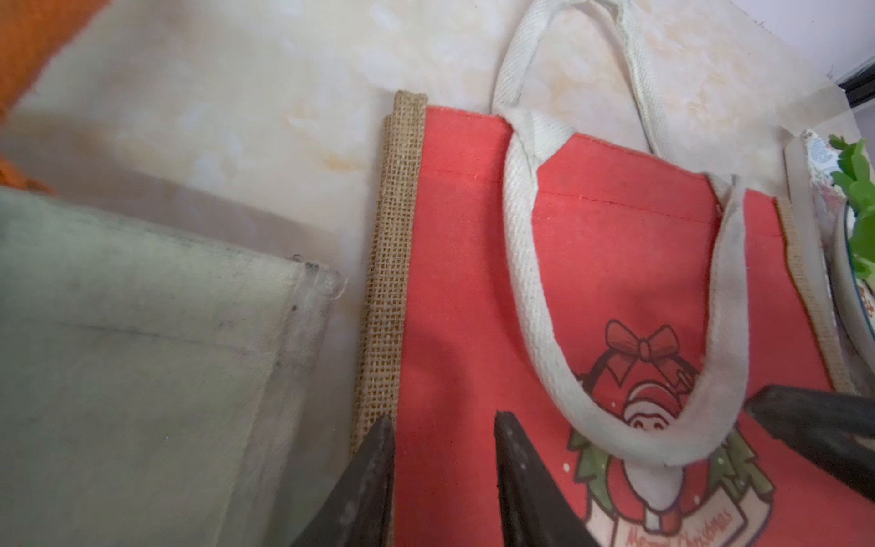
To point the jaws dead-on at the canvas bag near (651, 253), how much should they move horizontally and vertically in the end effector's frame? 109 mm right and 20 mm up.
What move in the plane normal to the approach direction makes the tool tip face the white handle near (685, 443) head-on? 103 mm right and 34 mm down.
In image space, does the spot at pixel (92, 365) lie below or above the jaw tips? Above.
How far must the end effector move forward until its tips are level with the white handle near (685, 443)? 20 mm.
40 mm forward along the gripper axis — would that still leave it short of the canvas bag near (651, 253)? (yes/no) Yes.
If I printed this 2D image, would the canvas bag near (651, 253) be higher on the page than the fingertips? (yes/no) Yes.
